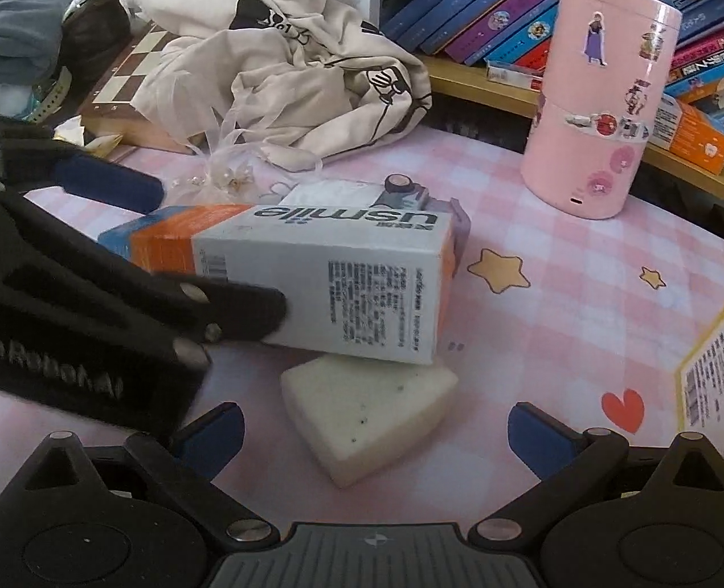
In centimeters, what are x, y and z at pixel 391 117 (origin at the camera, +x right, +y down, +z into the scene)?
(2.2, -13.4, 30.4)

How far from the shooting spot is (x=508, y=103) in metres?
0.329

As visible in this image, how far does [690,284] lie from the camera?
8.91 inches

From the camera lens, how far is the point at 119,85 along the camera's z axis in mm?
310

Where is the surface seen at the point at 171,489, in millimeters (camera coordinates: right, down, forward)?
(-33, 33, 62)

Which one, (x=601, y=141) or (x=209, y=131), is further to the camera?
(x=209, y=131)

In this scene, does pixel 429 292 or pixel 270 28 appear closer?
pixel 429 292

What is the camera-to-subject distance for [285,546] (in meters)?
0.050

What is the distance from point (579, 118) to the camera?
226 mm

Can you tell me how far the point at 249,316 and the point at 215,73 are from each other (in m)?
0.236

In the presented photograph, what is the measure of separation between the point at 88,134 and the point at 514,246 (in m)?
0.369

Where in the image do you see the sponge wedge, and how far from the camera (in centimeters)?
[370,409], 13.7 centimeters

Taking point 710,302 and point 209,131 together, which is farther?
point 209,131

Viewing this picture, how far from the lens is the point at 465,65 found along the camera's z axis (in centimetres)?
38.0

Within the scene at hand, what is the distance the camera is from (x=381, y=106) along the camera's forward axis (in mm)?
302

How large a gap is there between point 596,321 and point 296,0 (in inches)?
12.35

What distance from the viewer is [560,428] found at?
98mm

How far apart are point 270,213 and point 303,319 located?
49mm
